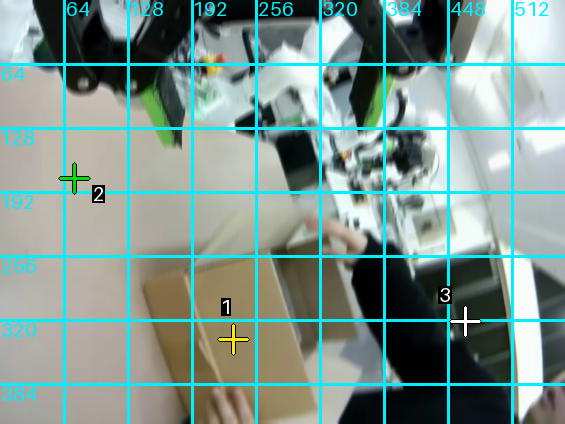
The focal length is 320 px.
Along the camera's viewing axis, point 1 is 0.43 m out.
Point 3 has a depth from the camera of 4.85 m.
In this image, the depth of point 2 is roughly 0.41 m.
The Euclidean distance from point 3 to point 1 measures 5.87 m.
